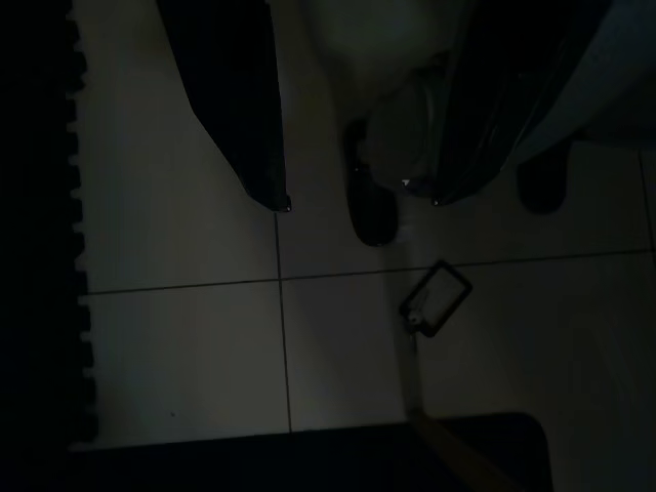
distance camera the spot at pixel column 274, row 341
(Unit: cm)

61.5cm

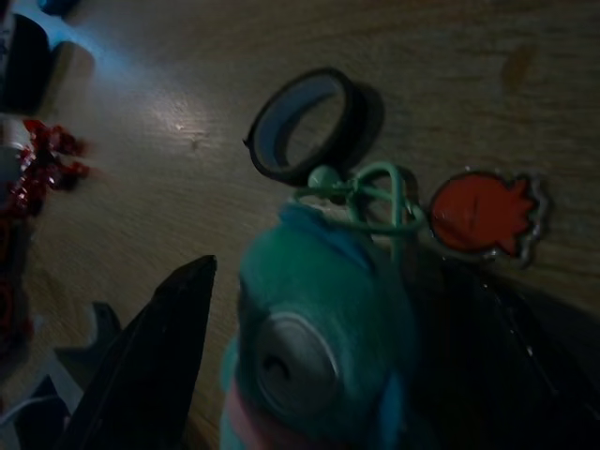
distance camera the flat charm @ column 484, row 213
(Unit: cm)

11.2cm

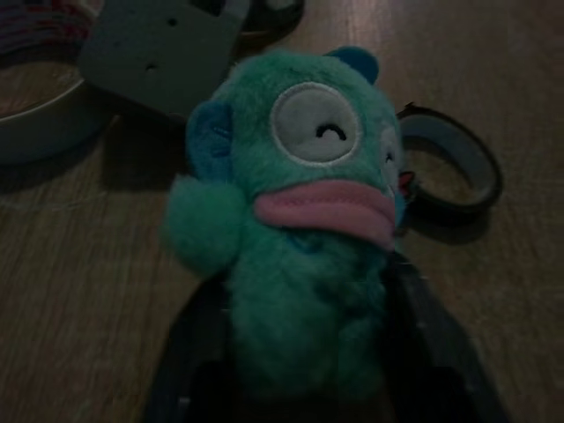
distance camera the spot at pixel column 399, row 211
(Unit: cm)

9.2cm

